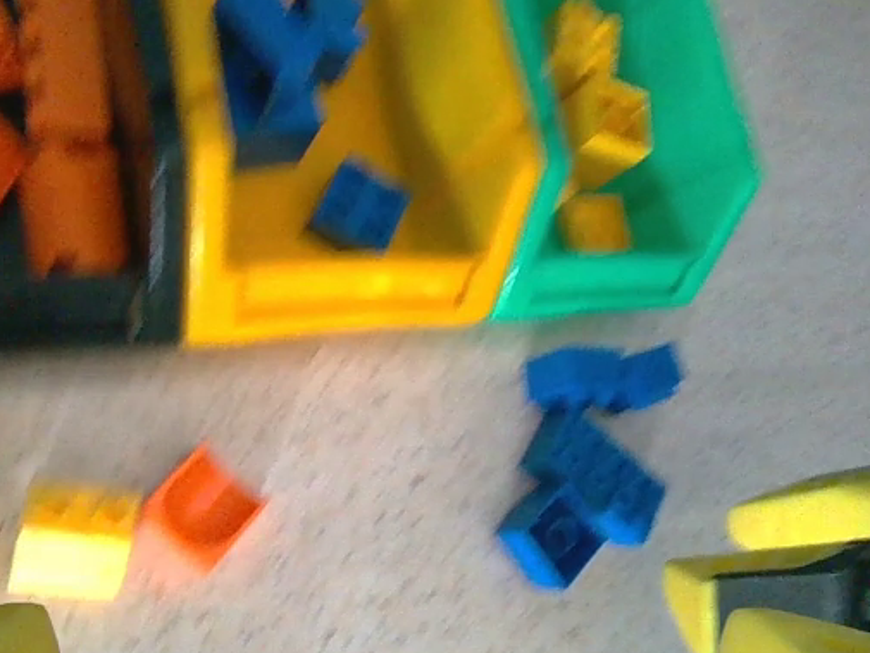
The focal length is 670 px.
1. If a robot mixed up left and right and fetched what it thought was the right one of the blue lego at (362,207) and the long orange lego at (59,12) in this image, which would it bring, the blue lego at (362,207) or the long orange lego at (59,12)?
the long orange lego
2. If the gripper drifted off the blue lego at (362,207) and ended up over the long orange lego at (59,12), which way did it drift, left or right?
left
